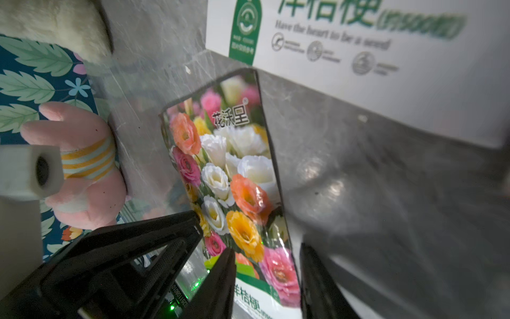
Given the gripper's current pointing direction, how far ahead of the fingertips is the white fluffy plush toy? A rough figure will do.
Something like 13 centimetres.
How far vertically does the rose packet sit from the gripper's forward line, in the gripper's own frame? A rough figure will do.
Nudge it 5 centimetres up.
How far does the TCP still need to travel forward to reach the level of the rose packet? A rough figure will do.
The rose packet: 5 centimetres.
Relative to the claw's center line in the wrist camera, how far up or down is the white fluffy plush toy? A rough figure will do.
It's 11 centimetres up.
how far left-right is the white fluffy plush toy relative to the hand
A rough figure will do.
18 centimetres left, more or less.
